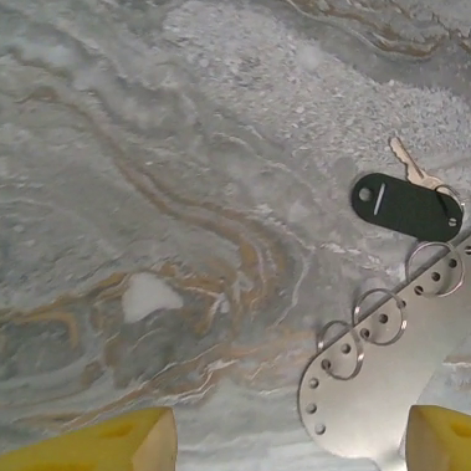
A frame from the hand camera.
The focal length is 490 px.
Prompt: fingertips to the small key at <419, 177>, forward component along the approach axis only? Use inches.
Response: 5.6in

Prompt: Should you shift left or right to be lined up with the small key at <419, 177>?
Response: Right

